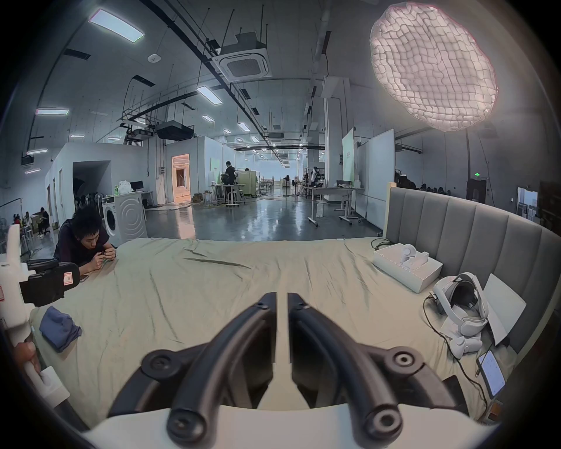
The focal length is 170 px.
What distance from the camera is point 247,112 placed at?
5.62 m

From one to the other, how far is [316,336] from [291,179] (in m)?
7.13

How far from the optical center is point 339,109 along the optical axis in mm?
4925

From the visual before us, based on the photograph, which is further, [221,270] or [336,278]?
[221,270]

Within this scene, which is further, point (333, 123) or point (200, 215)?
point (333, 123)

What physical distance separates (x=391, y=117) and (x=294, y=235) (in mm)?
6866

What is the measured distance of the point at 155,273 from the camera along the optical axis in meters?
0.60

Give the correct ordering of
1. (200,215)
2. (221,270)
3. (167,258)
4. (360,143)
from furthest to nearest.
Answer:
1. (200,215)
2. (360,143)
3. (167,258)
4. (221,270)

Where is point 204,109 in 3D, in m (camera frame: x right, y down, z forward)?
(-3.244, -4.968, 5.589)

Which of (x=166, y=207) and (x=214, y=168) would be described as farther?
(x=214, y=168)

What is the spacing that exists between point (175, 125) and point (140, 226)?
4989 millimetres

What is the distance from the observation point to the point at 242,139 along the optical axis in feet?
23.00

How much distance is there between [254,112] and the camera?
6456mm

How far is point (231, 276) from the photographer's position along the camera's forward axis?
63.6cm

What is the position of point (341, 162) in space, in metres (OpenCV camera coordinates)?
(2.155, -2.216, 5.384)

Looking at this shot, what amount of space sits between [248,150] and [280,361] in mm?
7512

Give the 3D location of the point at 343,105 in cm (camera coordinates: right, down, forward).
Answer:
(235.5, -440.2, 486.7)

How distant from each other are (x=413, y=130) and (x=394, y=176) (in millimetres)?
6008

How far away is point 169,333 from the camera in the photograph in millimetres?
320

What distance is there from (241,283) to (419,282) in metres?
0.67

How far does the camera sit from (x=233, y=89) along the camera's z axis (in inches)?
165.10

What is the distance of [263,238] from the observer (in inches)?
101.58

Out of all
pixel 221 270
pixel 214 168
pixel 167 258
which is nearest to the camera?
pixel 221 270
